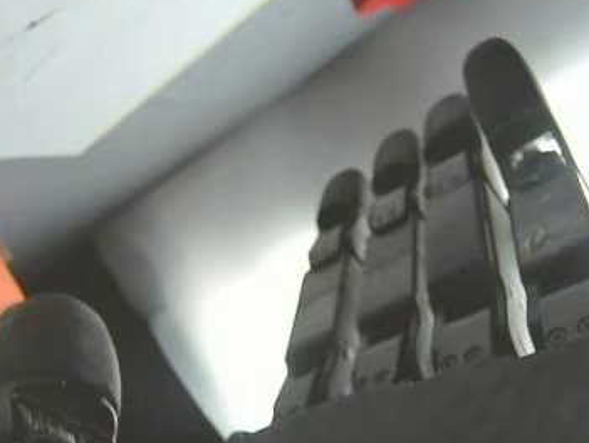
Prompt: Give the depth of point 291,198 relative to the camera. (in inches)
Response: 19.0 inches

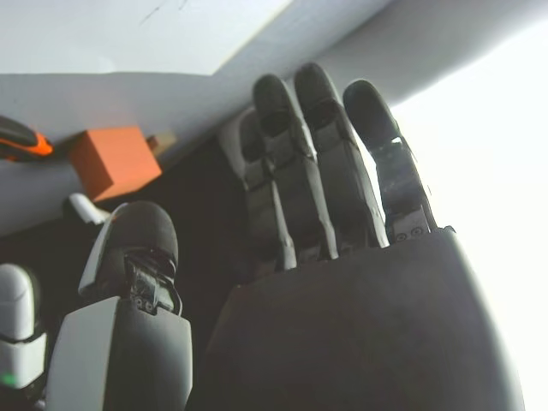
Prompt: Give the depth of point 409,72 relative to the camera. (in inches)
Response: 13.4 inches

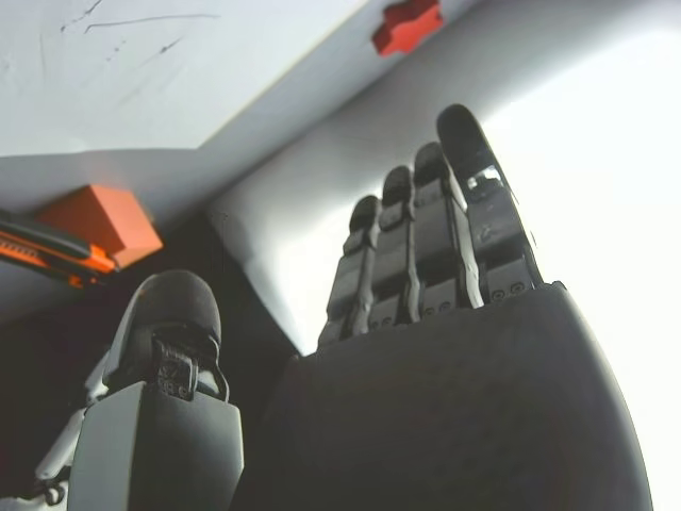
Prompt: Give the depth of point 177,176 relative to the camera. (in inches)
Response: 14.3 inches

